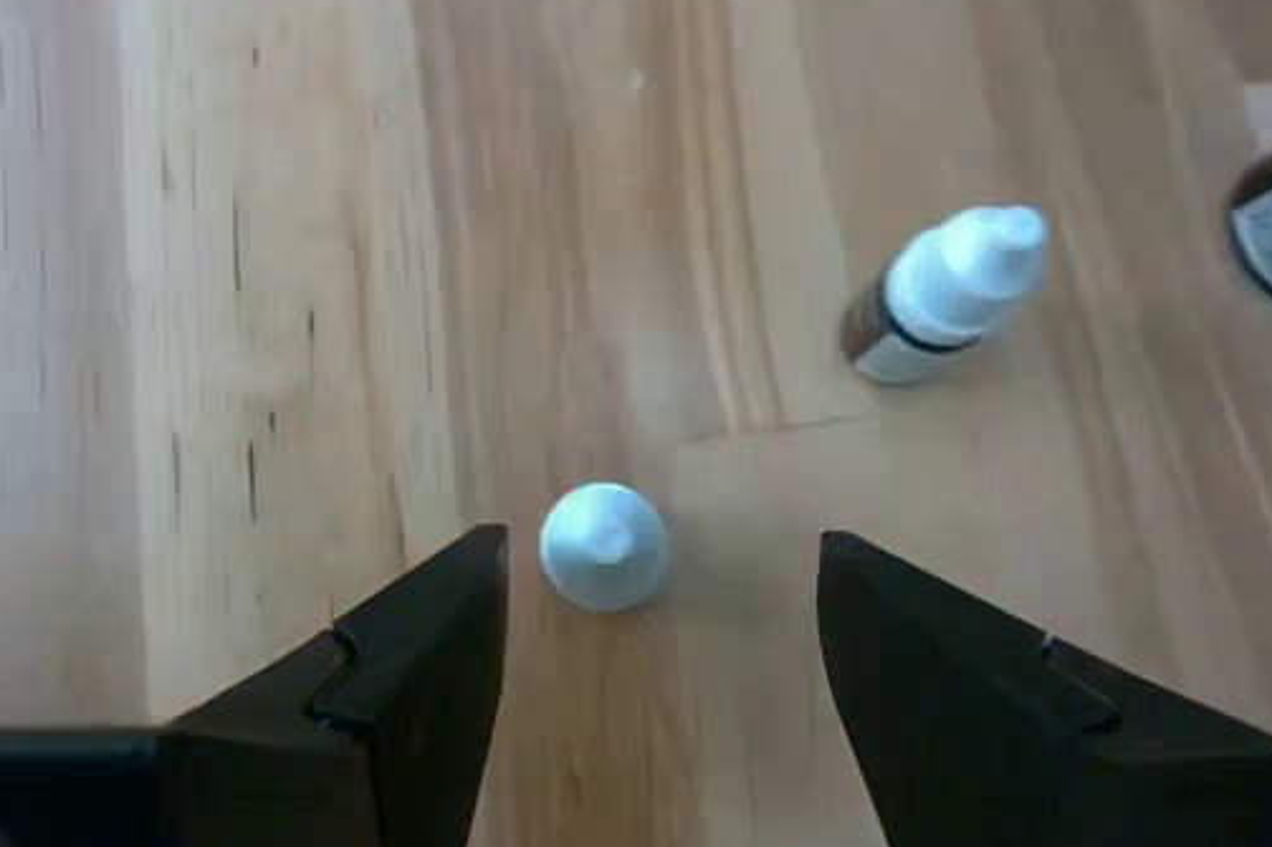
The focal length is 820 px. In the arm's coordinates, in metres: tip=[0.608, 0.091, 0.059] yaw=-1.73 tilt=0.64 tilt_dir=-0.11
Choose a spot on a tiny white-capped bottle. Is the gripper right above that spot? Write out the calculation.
Tiny white-capped bottle: at (603, 547)
Where the gripper would land: (669, 595)
Offset right in the picture ≈ -0.010 m
Offset up in the picture ≈ 0.001 m
Picture right, in the arm's axes = (cos(yaw), sin(yaw)) = (cos(-1.73), sin(-1.73)) = (-0.159, -0.987)
Picture up, in the arm's axes = (-sin(yaw), cos(yaw)) = (0.987, -0.159)
Move = offset right × picture right + offset up × picture up = -0.010 × (-0.159, -0.987) + 0.001 × (0.987, -0.159) = (0.003, 0.010) m
Target = tip + move = (0.608, 0.091) + (0.003, 0.010) = (0.611, 0.101) m
Distance to move = √(0.003² + 0.010²) = 0.010 m
Lined up (within 0.02 m)? 0.010 < 0.02, so yes
